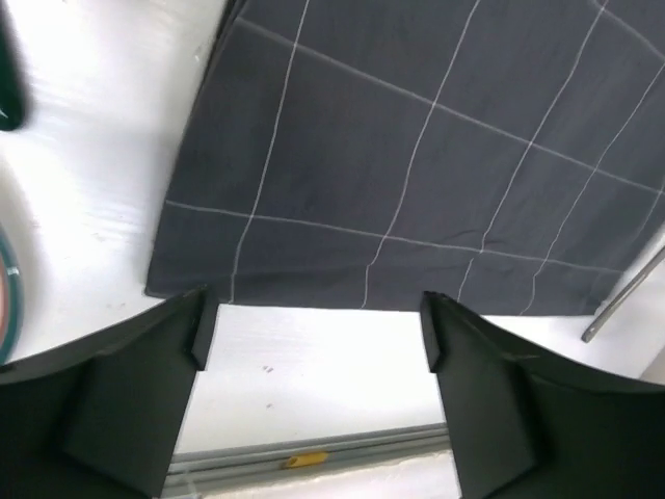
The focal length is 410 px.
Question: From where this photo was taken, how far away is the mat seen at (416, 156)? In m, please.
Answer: About 0.258 meters from the camera.

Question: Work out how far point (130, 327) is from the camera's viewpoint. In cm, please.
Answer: Looks like 10.4 centimeters.

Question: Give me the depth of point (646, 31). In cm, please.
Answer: Close to 28.6 centimeters.

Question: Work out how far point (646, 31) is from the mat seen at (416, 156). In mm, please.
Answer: Looks like 197 millimeters.

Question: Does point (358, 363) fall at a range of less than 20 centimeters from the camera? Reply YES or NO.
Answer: NO

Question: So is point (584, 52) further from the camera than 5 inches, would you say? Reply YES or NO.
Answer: YES

